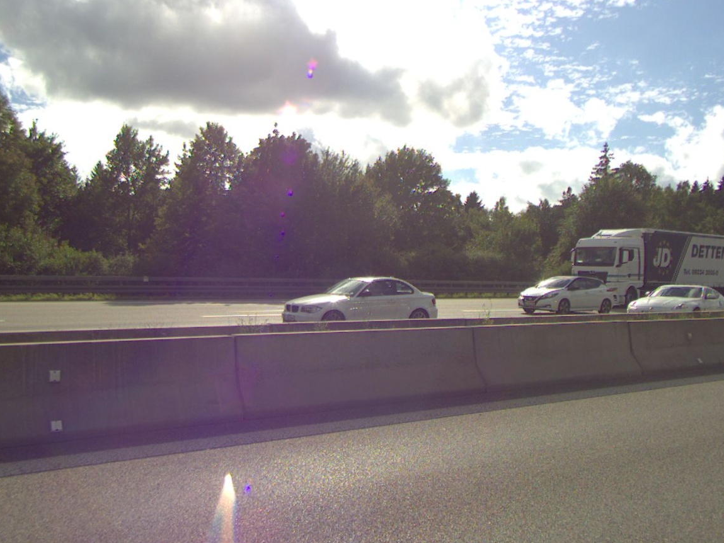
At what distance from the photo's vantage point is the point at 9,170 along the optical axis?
34916mm

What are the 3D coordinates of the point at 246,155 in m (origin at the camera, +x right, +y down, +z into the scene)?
(-7.55, -7.31, 39.86)

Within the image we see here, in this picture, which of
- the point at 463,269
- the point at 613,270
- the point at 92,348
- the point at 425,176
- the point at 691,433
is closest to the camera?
the point at 92,348

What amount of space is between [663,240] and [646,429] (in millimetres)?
32355

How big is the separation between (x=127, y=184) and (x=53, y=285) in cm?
2828

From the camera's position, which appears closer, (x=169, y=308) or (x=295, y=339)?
(x=295, y=339)

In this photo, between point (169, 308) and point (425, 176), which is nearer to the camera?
point (169, 308)

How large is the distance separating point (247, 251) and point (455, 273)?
666 inches

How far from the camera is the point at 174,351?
587 cm

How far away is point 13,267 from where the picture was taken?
95.6 ft

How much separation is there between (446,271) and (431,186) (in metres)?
23.6

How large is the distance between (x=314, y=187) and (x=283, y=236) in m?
3.91

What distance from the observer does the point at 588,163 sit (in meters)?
81.6

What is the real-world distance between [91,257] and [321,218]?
17348 mm

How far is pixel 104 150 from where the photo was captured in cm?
5373

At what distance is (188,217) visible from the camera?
37.4 metres

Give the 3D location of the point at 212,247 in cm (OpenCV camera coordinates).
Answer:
(-921, -138, 3725)

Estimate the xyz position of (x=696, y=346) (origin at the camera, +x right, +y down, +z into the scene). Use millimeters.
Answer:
(5769, 1261, 11795)

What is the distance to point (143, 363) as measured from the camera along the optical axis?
5.74 meters

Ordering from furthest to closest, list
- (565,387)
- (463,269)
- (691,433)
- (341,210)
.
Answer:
(463,269), (341,210), (565,387), (691,433)

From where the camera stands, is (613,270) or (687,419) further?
(613,270)

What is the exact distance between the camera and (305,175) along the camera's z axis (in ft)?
139

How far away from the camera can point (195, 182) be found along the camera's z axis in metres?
38.1
